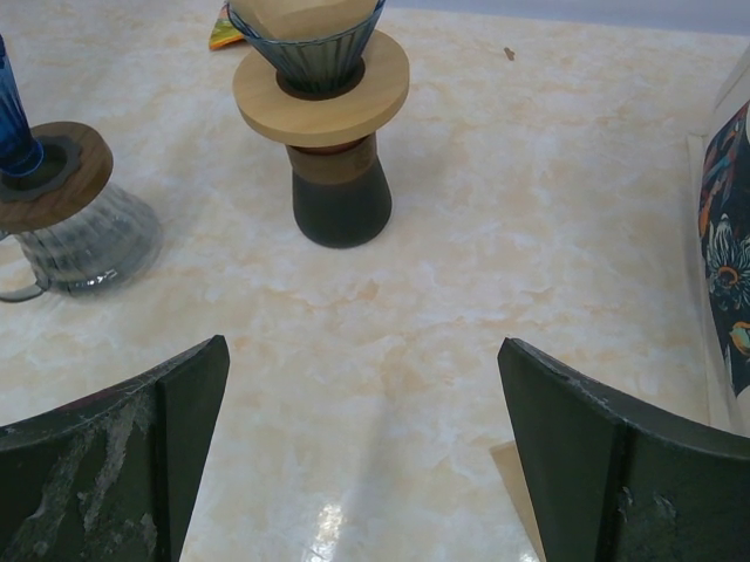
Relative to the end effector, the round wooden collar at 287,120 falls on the left.
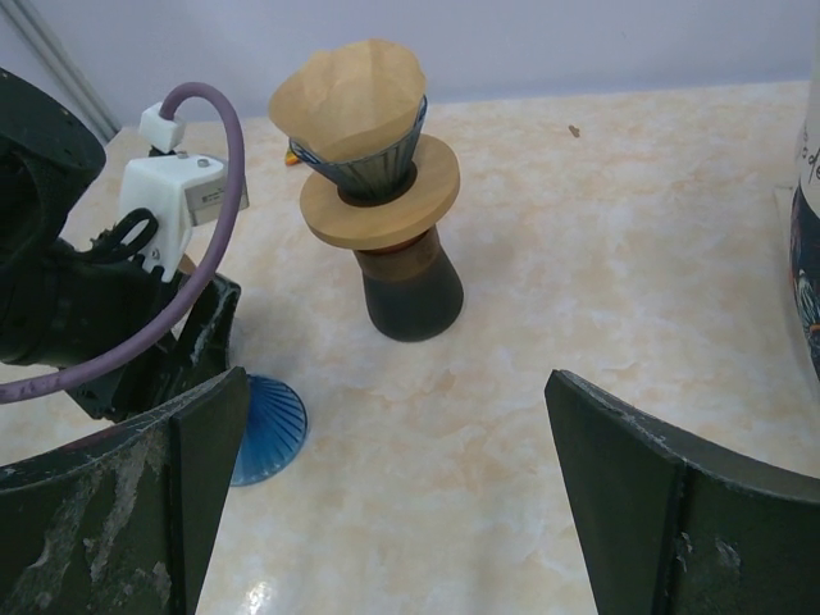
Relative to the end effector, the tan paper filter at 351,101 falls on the left.
